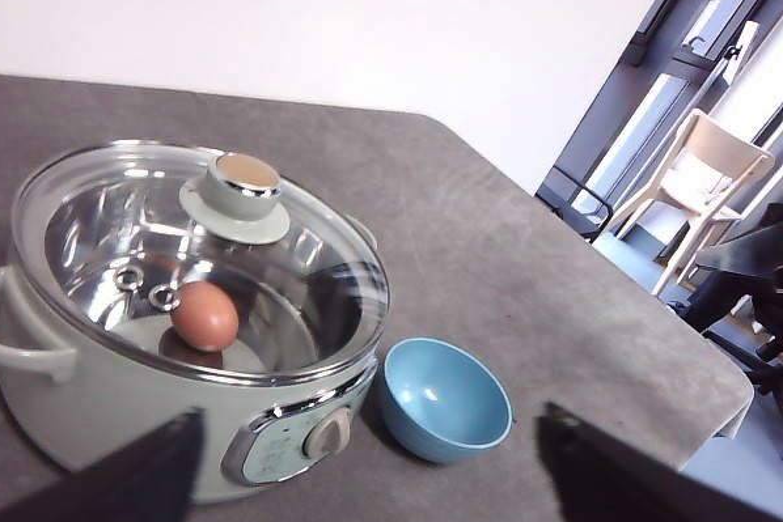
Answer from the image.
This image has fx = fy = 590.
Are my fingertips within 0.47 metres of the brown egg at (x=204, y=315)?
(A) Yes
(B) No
(A) Yes
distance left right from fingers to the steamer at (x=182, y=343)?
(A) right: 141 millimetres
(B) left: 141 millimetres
(B) left: 141 millimetres
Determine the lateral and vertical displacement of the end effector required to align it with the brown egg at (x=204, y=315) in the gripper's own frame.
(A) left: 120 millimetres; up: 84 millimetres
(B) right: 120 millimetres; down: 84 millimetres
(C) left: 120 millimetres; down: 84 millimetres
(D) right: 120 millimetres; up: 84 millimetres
(C) left: 120 millimetres; down: 84 millimetres
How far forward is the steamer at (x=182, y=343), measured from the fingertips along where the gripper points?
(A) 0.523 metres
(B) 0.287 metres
(B) 0.287 metres
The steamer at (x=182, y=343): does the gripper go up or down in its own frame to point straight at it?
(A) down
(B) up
(A) down
